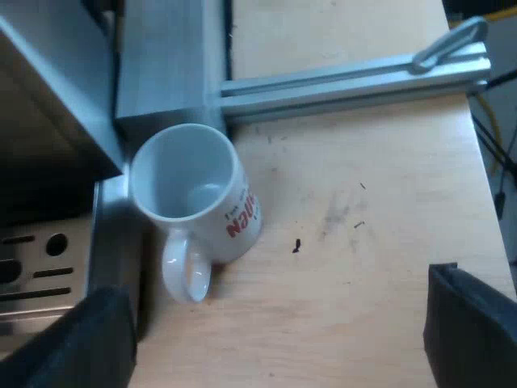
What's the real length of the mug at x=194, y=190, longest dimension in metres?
The length of the mug at x=194, y=190 is about 0.119 m.
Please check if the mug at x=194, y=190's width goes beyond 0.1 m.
no
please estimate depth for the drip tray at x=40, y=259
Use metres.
The drip tray at x=40, y=259 sits 0.393 m from the camera.
